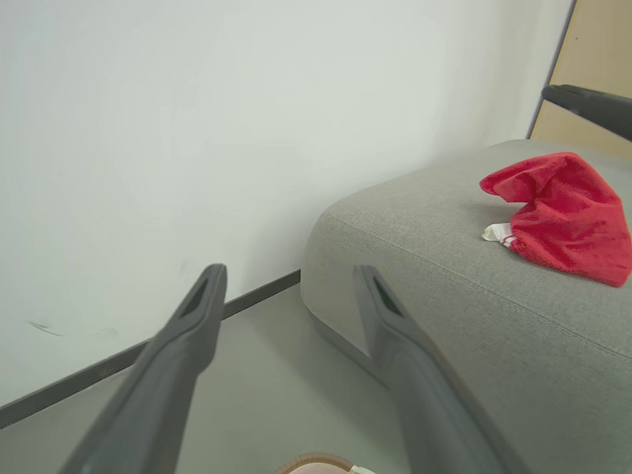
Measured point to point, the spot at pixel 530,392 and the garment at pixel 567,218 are 23.5 centimeters apart.
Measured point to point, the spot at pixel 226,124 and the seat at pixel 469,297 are 54.4 centimeters apart.
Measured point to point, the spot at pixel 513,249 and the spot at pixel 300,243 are 57.2 centimeters apart.
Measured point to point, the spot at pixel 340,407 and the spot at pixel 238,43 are 75.1 centimeters apart.
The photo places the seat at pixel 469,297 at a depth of 45.9 centimeters.
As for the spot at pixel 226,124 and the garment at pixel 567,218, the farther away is the spot at pixel 226,124.
